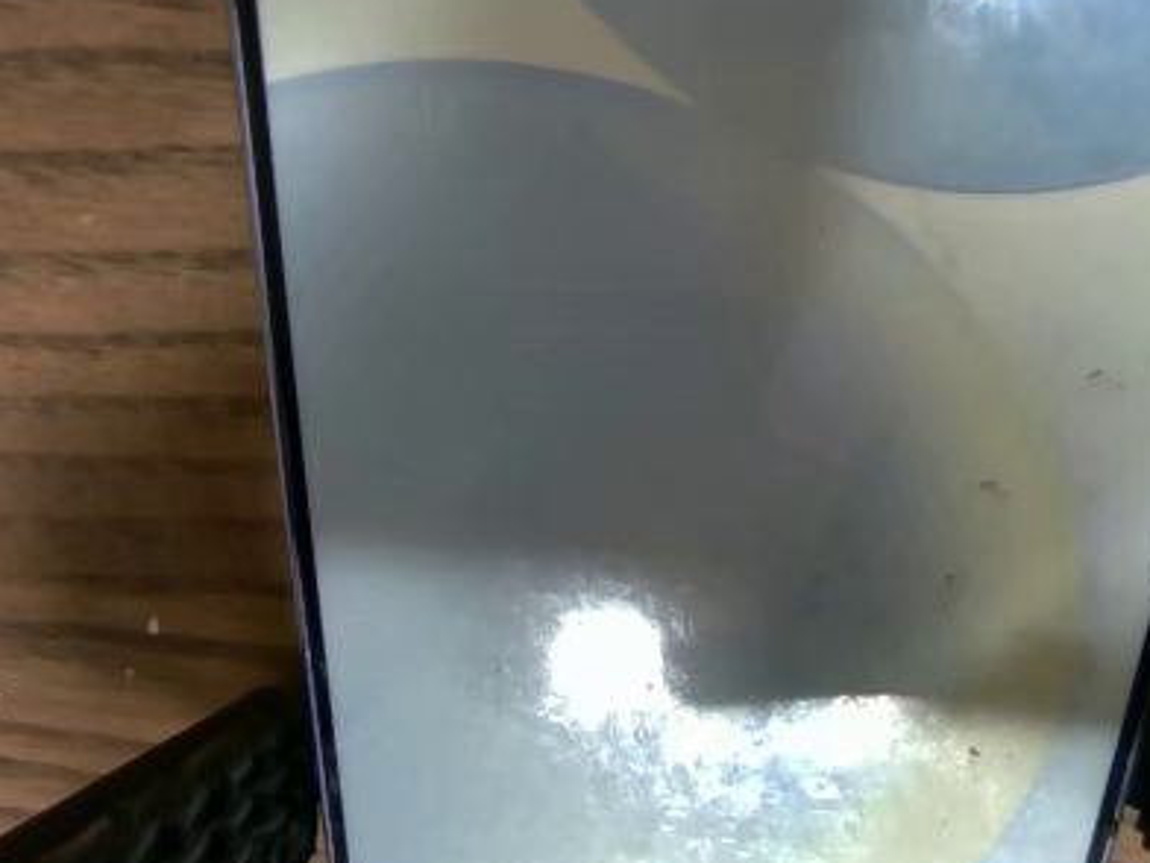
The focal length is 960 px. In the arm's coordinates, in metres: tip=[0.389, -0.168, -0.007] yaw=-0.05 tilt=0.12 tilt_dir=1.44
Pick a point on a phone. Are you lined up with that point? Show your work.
Phone: at (758, 403)
Going straight down, the gripper lands at: (691, 741)
Error right in the image ~ 0.005 m
Error up in the image ~ 0.039 m
Image right, in the arm's axes = (cos(yaw), sin(yaw)) = (cos(-0.05), sin(-0.05)) = (0.999, -0.050)
Image up, in the arm's axes = (-sin(yaw), cos(yaw)) = (0.050, 0.999)
Move = error right * image right + error up * image up = 0.005 * (0.999, -0.050) + 0.039 * (0.050, 0.999) = (0.007, 0.039) m
New position = tip + move = (0.389, -0.168) + (0.007, 0.039) = (0.396, -0.129) m
Length of the move = sqrt(0.007**2 + 0.039**2) = 0.040 m
Lined up (within 0.02 m)? 0.040 >= 0.02, so no
